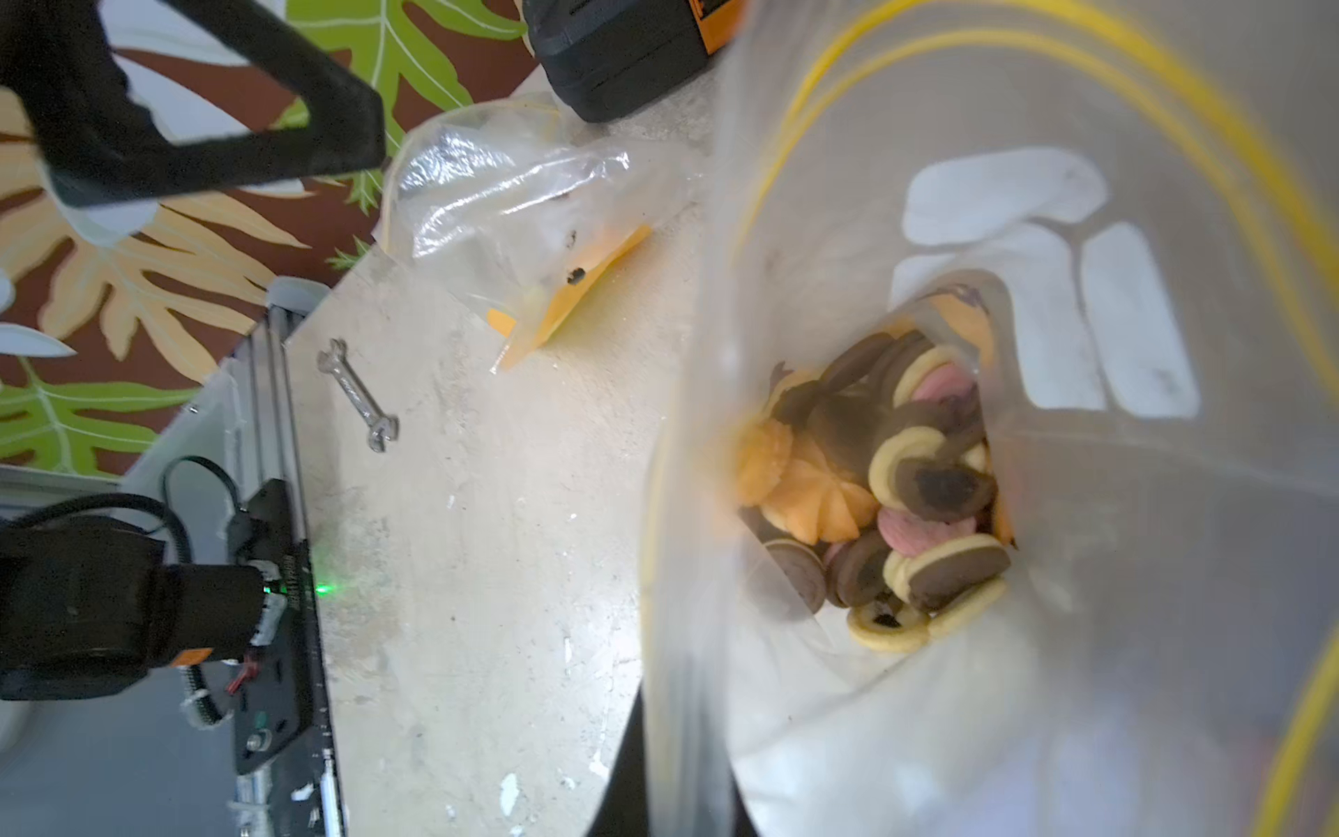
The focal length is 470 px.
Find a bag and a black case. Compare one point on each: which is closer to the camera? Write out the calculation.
Bag: pixel (518, 201), depth ≈ 25.8 cm
Black case: pixel (616, 50), depth ≈ 29.9 cm
Depths: 25.8 < 29.9
Closer: bag
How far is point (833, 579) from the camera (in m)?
0.176
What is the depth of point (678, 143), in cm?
31.9
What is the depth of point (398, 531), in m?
0.339
